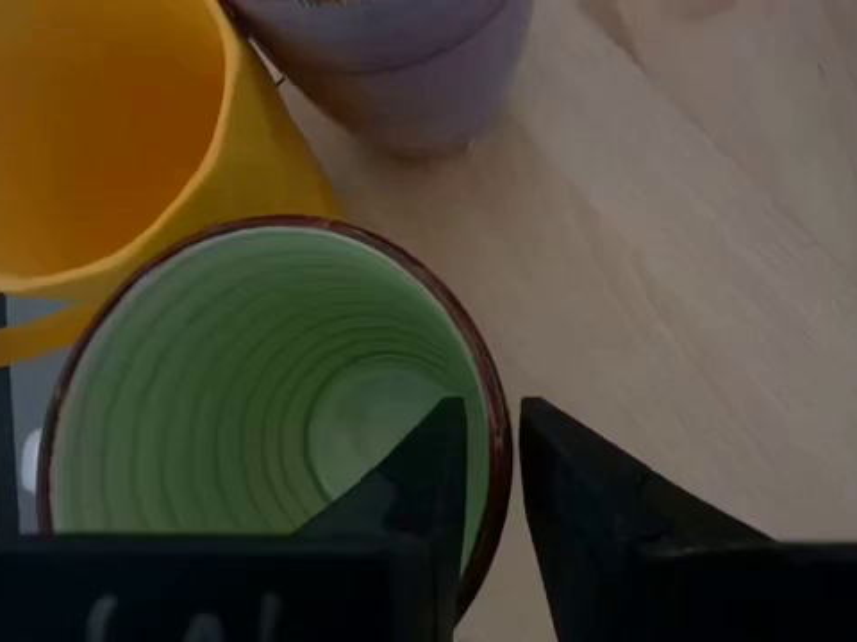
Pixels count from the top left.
To grab the green mug located at 274,350 from the side while staying clear of the orange-yellow mug located at 91,134, approach from its left or right side, camera's view?
Answer: Right.
If the image were displayed upside down on a monitor, which of the lilac ribbed mug located at 400,63 or the green mug located at 274,350 would a viewer see further up the screen?
Answer: The green mug.
Suppose the arm on whichever side of the frame is closer handles the green mug located at 274,350. Is that the left-side arm?
Answer: Yes.
Suppose the image is cut down the middle and the two halves trade places. Would the orange-yellow mug located at 91,134 then sit in the right-hand half?
Answer: Yes.
